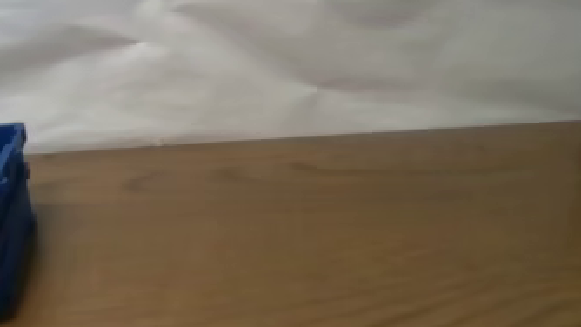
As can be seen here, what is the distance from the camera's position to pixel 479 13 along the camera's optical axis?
24.33 inches

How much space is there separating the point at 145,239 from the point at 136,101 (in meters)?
0.177

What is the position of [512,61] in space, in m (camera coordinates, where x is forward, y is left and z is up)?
(0.654, -0.228, 0.104)

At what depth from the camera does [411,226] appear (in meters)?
0.485

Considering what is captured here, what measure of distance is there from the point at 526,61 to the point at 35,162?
0.527m

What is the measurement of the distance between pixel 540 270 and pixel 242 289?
0.217 m

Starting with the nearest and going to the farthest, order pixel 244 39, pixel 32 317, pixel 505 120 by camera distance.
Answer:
pixel 32 317
pixel 244 39
pixel 505 120

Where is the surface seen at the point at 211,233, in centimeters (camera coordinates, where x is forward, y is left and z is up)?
(45.6, 6.5, -5.7)

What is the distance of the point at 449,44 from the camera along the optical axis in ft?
2.053

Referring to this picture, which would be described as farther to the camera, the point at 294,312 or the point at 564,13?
the point at 564,13

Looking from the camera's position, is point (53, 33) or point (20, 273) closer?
point (20, 273)

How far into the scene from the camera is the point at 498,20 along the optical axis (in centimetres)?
62.6

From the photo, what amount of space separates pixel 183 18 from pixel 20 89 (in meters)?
0.174

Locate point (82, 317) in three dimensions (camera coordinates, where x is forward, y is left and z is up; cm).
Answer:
(35.4, 13.7, -10.1)

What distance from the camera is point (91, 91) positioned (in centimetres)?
55.0

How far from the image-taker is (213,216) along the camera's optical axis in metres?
0.482

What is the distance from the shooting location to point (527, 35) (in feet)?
2.112

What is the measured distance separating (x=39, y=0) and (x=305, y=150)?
0.298 meters

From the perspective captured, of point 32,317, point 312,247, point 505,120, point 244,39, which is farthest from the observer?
point 505,120

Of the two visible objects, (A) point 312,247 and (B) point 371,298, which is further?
(A) point 312,247

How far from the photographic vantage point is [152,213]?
48.3cm

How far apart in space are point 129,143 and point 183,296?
0.257 meters

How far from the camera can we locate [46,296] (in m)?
0.370
